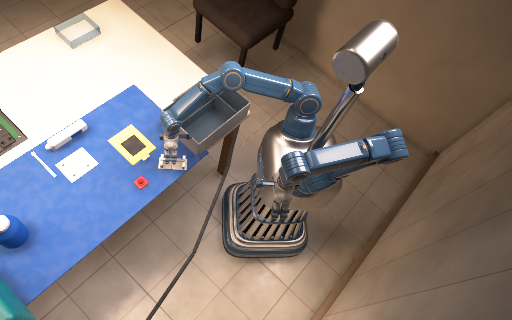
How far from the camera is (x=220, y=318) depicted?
2151mm

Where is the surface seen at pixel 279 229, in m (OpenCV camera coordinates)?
(0.132, 0.391, 2.076)

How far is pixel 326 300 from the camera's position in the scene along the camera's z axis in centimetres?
224.5

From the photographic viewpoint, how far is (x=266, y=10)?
257.8 centimetres

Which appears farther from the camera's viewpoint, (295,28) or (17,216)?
(295,28)

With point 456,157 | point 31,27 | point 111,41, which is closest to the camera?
point 111,41

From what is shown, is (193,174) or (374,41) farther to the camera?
(193,174)

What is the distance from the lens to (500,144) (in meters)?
1.814

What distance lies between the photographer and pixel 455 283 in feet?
3.786

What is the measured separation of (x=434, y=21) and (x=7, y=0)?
317.2 cm

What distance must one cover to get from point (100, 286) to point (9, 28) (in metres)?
2.100

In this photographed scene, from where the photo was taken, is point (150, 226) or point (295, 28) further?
point (295, 28)

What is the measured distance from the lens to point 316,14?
113.95 inches

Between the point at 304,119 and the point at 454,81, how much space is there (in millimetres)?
1500

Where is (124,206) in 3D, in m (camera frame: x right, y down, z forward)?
(-0.574, 0.203, 1.613)

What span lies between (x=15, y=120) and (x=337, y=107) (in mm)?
1459

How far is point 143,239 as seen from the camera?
2274 millimetres

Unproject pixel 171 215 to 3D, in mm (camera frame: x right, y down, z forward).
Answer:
(-544, 357, 2376)

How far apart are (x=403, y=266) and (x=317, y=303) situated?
0.796 m

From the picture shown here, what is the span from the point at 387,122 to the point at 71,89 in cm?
236.8

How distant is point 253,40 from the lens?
2.461 metres

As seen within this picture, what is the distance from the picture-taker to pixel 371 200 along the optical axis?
106.55 inches

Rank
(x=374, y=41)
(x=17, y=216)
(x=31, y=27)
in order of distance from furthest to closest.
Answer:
(x=31, y=27)
(x=17, y=216)
(x=374, y=41)
